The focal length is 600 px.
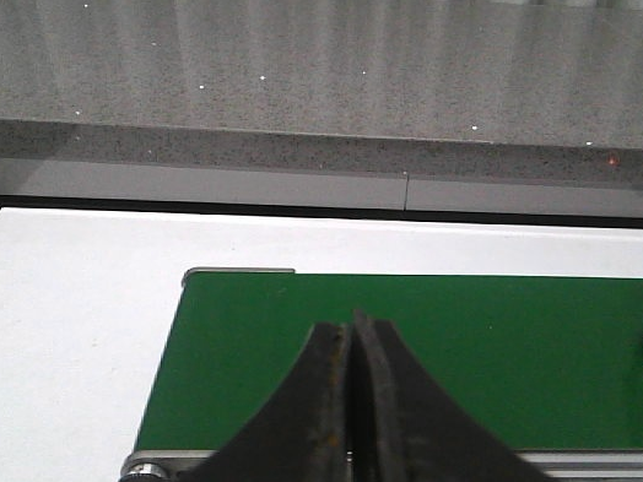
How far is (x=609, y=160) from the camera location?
57.8 cm

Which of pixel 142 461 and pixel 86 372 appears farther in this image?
pixel 86 372

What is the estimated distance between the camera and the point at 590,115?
0.632 m

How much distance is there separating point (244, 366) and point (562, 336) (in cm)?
20.5

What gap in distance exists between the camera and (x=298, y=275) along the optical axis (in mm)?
440

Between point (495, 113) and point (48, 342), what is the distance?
0.474 meters

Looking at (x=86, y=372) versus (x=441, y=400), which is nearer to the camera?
(x=441, y=400)

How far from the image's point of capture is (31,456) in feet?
1.278

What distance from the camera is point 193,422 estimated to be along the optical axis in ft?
1.084

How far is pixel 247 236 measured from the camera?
0.601 m

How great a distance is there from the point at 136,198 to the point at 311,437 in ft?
1.943

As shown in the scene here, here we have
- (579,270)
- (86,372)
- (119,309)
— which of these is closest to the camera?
(86,372)

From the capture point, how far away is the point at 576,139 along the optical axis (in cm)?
57.9

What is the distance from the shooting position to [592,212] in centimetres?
62.6

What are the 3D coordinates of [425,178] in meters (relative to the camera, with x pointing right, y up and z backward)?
(0.105, 0.063, -0.604)

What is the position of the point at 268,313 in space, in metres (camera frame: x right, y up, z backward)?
(-0.036, -0.048, -0.405)

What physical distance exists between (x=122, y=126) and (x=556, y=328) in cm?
42.6

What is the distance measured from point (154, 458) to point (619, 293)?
328mm

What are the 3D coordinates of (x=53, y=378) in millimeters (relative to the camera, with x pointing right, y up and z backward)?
(-190, -97, -443)

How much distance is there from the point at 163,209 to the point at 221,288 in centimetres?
24.2

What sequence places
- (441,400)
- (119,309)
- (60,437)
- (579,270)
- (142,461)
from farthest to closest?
(579,270)
(119,309)
(60,437)
(142,461)
(441,400)

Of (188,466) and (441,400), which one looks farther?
(188,466)

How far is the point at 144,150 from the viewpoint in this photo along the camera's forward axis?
1.955 ft
